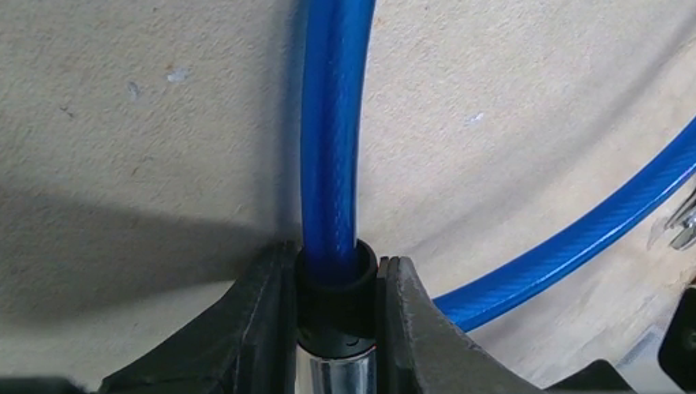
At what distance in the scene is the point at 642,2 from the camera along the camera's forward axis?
18.2 cm

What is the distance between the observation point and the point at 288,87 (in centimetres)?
12.1

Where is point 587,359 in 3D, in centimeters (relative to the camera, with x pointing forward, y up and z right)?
(42.2, -11.8, 17.4)

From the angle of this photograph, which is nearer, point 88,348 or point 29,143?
point 29,143

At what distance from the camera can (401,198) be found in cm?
16.8

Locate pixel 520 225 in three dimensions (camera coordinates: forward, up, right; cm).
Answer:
(22.5, -1.1, 6.7)

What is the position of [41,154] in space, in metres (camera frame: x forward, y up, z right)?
(0.100, 0.007, -0.052)

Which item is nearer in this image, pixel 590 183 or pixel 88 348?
pixel 88 348

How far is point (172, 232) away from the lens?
0.417 ft

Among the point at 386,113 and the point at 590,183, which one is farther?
the point at 590,183

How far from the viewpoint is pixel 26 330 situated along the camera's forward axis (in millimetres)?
121

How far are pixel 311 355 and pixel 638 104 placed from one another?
16.3 centimetres

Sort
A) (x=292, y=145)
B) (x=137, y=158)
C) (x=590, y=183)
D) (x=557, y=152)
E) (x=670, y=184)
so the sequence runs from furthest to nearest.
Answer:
(x=590, y=183)
(x=557, y=152)
(x=670, y=184)
(x=292, y=145)
(x=137, y=158)

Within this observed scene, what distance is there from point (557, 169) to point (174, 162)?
0.15m

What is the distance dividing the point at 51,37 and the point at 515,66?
0.389 feet

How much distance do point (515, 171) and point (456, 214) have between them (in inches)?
1.06

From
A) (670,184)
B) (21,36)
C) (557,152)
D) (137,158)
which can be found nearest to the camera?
(21,36)

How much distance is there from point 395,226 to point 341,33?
8.1cm

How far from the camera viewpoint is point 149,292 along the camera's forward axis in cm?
13.3

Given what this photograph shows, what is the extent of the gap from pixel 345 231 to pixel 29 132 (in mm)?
64

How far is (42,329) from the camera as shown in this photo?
12.3 centimetres

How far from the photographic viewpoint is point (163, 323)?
14.2 centimetres

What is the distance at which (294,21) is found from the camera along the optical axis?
0.370 ft
